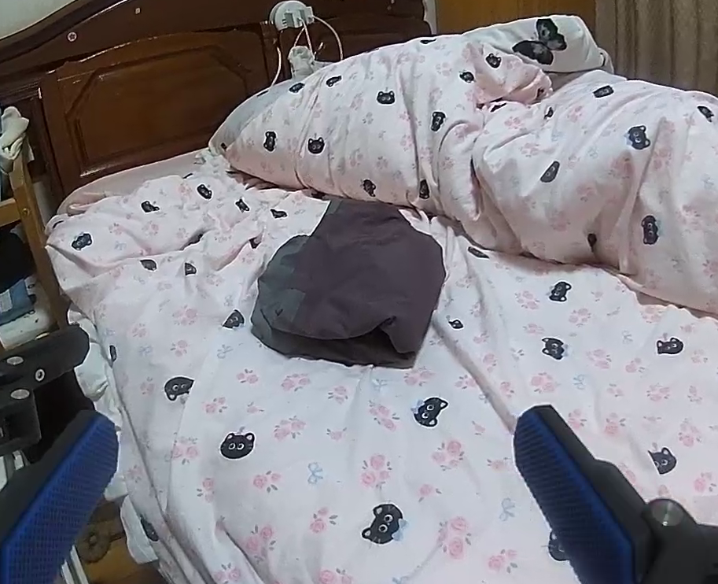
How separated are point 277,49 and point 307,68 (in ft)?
0.367

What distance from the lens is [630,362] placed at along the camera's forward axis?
1.473 ft

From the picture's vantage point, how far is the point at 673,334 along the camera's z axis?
0.451 meters

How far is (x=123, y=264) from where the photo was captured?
621 mm

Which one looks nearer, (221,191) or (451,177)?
(451,177)

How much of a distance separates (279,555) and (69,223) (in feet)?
1.980

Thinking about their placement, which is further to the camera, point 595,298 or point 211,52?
point 211,52

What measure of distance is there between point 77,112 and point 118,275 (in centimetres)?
77.3

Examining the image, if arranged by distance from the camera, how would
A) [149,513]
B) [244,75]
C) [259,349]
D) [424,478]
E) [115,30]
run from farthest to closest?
1. [244,75]
2. [115,30]
3. [259,349]
4. [149,513]
5. [424,478]

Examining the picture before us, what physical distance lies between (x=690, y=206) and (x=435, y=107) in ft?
1.371

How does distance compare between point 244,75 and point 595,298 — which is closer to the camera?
point 595,298

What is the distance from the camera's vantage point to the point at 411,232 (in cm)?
56.8

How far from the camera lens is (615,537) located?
7.1cm

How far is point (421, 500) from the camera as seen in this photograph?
336 millimetres

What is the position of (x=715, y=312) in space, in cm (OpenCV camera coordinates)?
(40.9, 2.8, 44.3)

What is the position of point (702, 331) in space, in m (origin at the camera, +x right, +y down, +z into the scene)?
(0.383, 0.048, 0.437)

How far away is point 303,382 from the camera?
0.453 meters

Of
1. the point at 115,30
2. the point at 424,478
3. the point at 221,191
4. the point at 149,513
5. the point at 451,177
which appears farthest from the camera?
the point at 115,30

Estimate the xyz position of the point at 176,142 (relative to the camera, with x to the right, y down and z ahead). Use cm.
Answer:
(-52.2, -42.9, 127.8)

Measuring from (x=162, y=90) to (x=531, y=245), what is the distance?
1.096 meters

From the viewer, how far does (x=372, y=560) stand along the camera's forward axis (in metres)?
0.297

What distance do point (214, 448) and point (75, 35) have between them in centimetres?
123.4

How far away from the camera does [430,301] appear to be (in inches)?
20.59
